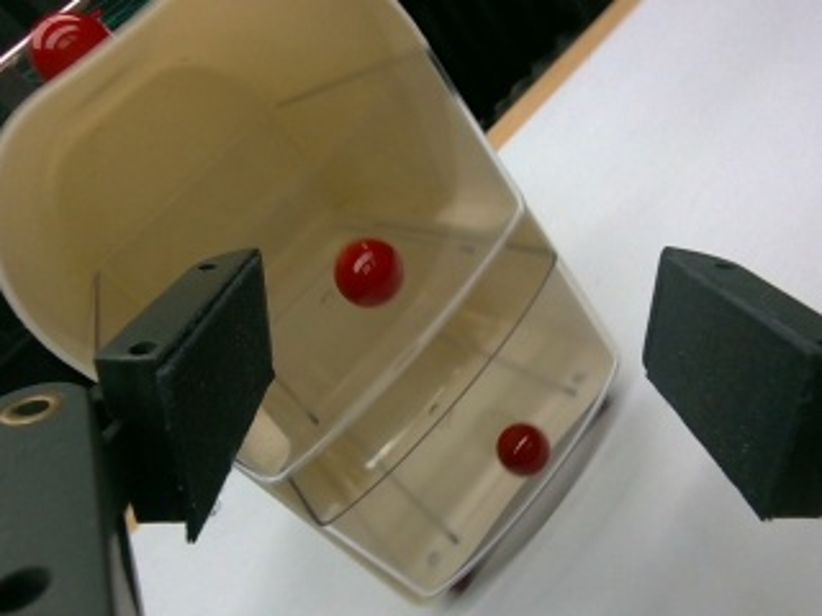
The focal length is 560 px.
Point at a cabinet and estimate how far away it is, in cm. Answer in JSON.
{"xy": [263, 155], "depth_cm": 29.2}
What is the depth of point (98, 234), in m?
0.261
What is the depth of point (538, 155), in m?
0.455
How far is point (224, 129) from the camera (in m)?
0.281
